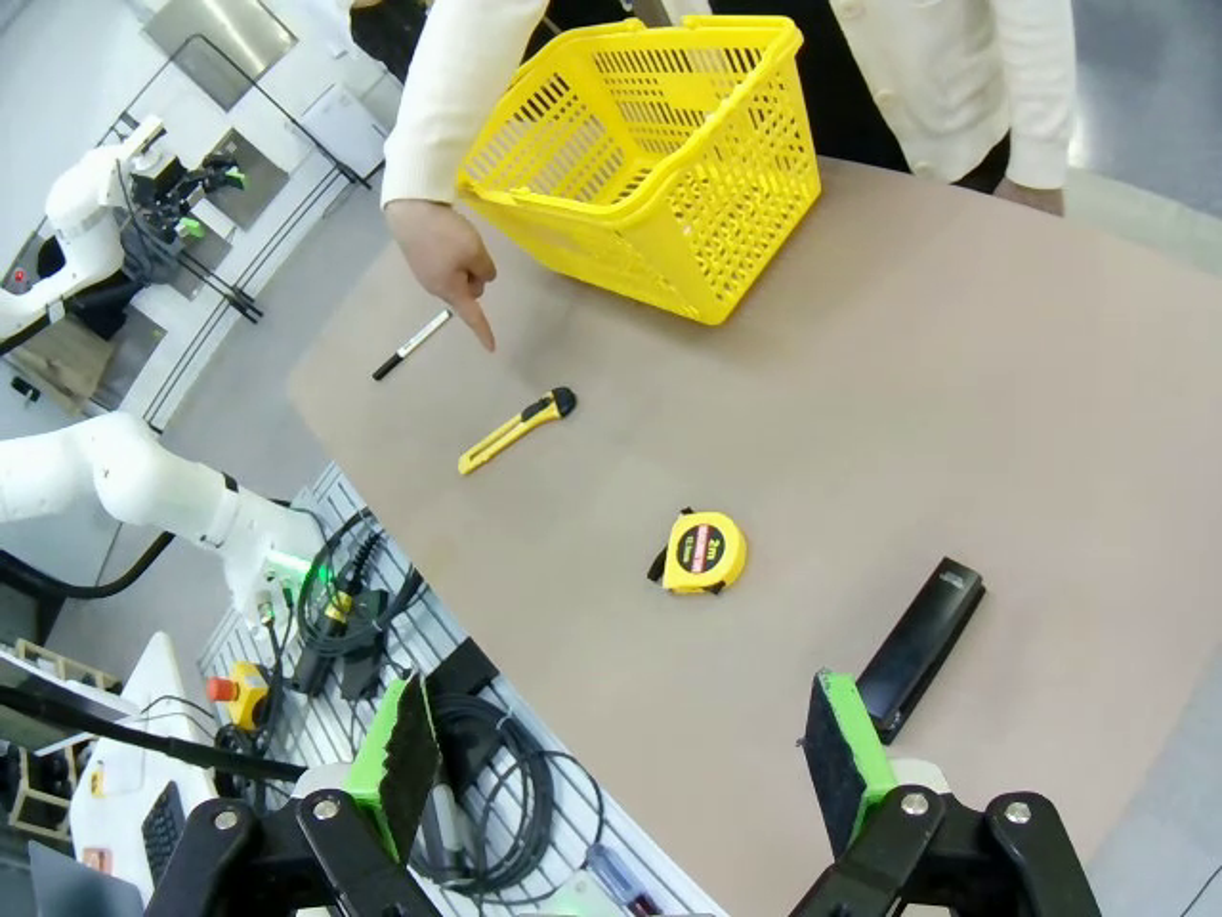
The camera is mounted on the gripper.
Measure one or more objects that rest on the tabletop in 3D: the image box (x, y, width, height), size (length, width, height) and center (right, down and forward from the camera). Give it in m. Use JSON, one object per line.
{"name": "yellow tape measure", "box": [649, 508, 98, 86], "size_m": [0.068, 0.065, 0.023], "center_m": [0.068, 0.075, 0.509]}

